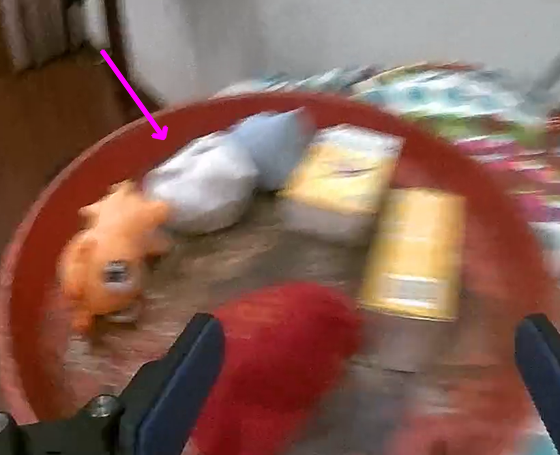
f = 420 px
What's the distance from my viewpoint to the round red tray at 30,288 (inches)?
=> Roughly 8.4 inches.
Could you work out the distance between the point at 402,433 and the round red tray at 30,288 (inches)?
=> Roughly 8.3 inches.
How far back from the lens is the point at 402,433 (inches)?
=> Roughly 6.7 inches.
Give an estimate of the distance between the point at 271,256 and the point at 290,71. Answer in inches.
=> Roughly 12.6 inches.
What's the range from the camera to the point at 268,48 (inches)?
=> Roughly 19.6 inches.
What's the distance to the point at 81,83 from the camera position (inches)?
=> Roughly 67.0 inches.
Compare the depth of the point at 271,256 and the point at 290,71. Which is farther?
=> The point at 290,71.
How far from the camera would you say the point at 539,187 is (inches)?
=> Roughly 10.1 inches.
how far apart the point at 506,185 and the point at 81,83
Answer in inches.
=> Roughly 75.1 inches.
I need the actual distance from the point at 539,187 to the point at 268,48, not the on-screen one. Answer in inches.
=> Roughly 14.6 inches.
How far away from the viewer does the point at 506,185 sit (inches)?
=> Roughly 9.7 inches.
